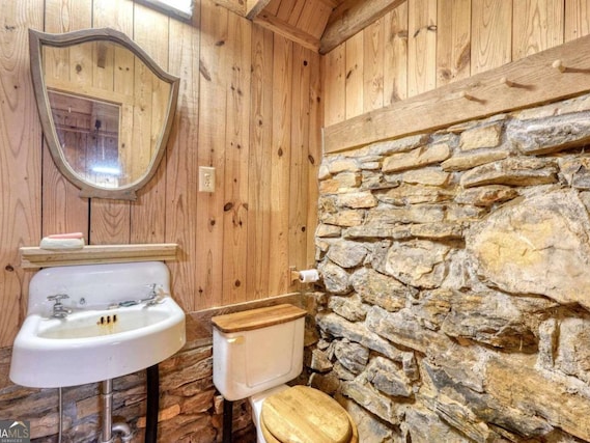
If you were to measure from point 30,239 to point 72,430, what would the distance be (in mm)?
731

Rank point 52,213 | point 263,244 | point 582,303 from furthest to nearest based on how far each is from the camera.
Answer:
point 263,244 → point 52,213 → point 582,303

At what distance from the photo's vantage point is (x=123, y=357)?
84 centimetres

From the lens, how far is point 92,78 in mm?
1114

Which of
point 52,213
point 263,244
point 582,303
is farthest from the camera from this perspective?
point 263,244

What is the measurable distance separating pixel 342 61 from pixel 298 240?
1.02 m

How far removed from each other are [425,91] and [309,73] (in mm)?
738

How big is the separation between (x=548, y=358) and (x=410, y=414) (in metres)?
0.60

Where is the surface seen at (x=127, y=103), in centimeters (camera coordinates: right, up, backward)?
(-69, 49, -119)

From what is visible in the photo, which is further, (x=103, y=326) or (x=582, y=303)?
(x=103, y=326)

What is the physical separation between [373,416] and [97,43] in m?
1.98

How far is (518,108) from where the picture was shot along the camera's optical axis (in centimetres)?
94

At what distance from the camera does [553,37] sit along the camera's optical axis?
0.89m

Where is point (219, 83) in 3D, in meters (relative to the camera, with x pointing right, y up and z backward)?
(-0.36, 0.66, -1.39)

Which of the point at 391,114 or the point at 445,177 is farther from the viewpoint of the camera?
the point at 391,114

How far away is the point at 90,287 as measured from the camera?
1.11 metres

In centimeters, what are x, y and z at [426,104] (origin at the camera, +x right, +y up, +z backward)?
(54, 48, -118)

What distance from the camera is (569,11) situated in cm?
86

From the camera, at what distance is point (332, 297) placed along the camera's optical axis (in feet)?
5.31

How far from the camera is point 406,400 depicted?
48.4 inches

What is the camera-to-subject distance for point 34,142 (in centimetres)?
103

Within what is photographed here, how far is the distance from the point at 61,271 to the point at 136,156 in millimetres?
516

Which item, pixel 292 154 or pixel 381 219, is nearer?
pixel 381 219
